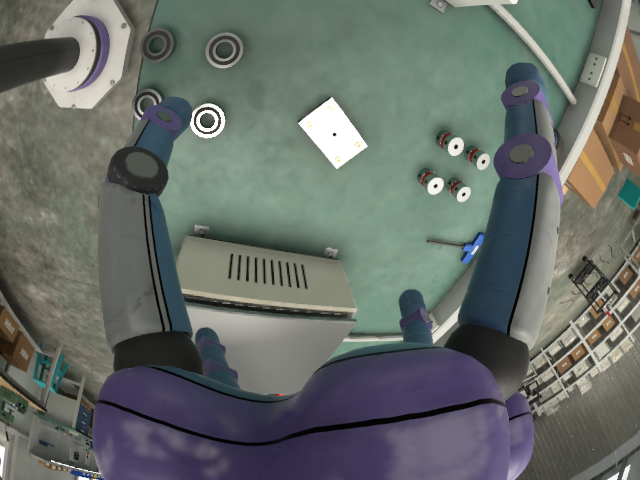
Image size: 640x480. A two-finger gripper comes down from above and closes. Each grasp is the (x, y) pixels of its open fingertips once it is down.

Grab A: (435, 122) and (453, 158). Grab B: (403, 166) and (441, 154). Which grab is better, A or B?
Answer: A

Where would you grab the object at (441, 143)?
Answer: [[437, 154], [453, 126]]

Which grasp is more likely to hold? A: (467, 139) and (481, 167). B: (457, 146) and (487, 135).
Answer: A

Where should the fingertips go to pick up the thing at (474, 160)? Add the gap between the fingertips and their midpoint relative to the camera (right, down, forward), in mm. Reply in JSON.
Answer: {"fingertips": [[466, 167], [480, 142]], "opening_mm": 49, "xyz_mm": [245, -135, 363]}

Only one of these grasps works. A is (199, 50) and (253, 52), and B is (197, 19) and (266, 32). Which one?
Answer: A

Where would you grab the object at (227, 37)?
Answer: [[218, 76], [233, 25]]

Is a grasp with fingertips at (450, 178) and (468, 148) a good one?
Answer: No

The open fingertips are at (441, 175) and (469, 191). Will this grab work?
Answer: Yes

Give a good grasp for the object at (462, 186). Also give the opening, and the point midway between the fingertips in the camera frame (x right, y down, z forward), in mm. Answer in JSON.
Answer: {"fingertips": [[445, 197], [463, 175]], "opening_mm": 49, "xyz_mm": [222, -88, 395]}

